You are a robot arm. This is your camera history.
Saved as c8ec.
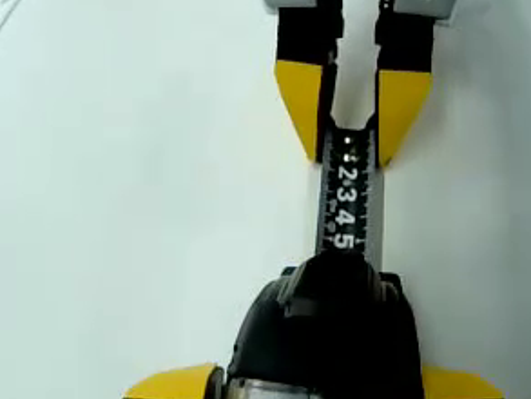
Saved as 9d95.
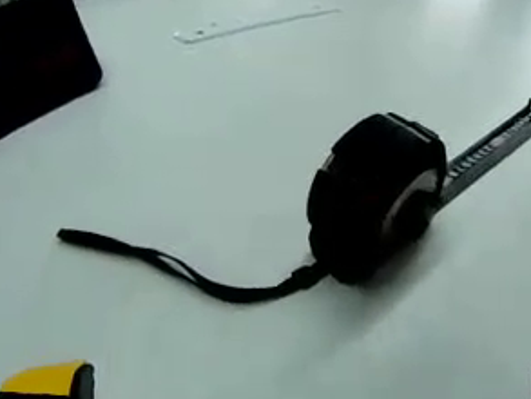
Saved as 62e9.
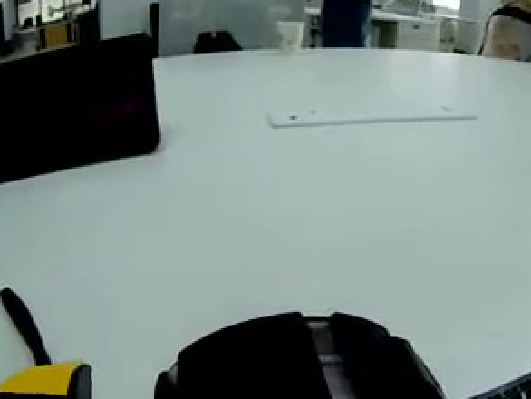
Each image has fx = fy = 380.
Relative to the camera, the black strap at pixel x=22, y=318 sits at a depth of 7.7 inches.
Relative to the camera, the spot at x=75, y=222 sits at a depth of 11.6 inches.
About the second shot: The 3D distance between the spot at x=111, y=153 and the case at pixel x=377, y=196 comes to 9.5 inches.
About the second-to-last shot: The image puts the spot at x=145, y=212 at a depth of 10.5 inches.
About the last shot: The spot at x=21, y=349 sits 7.1 inches from the camera.
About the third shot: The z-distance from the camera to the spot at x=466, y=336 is 7.2 inches.
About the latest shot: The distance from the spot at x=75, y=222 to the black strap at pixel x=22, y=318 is 4.5 inches.
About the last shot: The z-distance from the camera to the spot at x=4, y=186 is 14.1 inches.
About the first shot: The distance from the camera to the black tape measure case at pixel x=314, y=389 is 2.9 inches.
